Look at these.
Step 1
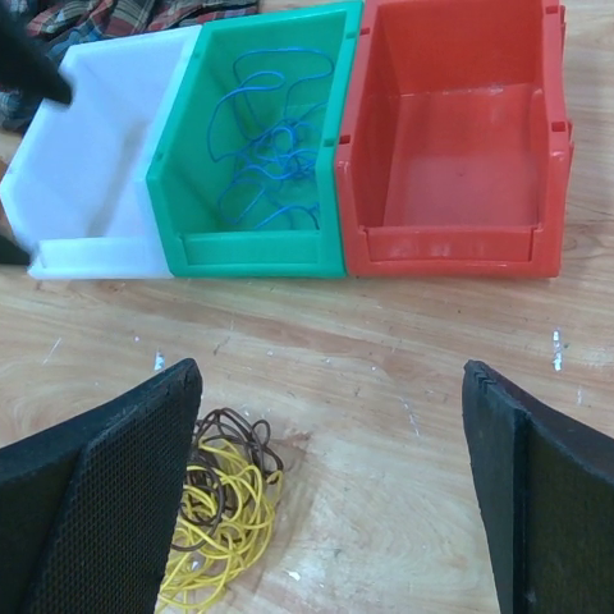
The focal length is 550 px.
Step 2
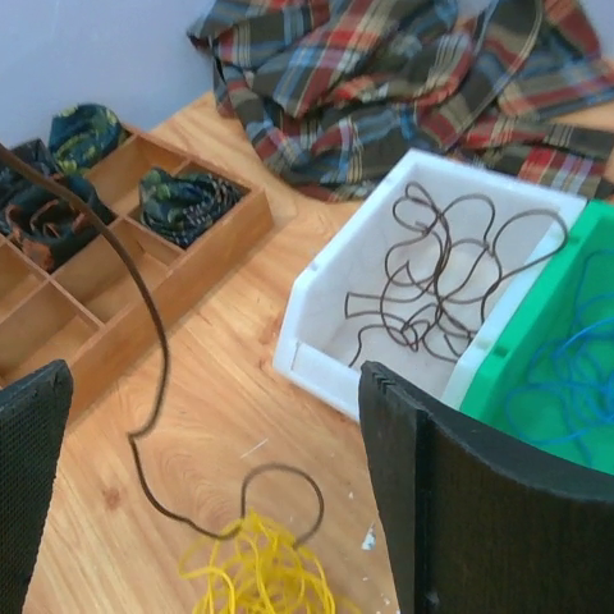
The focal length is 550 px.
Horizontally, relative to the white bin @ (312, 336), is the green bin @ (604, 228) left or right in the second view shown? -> right
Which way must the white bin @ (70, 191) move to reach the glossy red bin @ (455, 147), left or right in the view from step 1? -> right
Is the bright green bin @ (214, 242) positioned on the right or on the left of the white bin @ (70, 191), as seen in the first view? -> right
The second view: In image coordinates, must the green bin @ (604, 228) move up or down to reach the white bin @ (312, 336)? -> down
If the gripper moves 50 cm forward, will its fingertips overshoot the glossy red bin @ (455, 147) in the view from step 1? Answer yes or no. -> Yes
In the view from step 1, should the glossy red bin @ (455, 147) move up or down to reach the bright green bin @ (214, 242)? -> down
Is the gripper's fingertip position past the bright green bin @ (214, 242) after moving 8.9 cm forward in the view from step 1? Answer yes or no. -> No
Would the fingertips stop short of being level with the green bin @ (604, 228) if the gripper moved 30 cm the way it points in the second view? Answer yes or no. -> No
